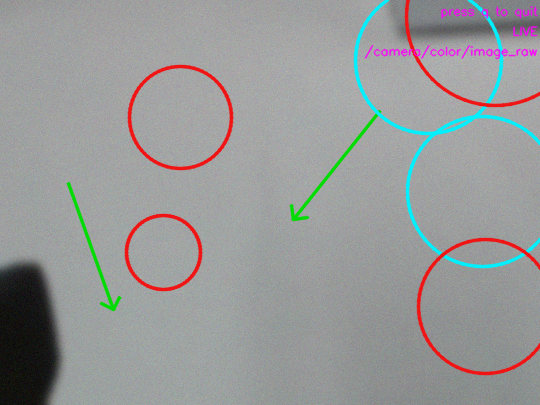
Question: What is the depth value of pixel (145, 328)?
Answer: 39.7 centimetres

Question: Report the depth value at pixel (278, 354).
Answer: 38.0 centimetres

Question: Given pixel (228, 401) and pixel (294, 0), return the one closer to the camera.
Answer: Pixel (228, 401)

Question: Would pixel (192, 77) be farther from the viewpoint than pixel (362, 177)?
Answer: Yes

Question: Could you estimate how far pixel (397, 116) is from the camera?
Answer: 48.2 centimetres

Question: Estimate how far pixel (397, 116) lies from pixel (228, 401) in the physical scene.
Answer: 19.9 centimetres

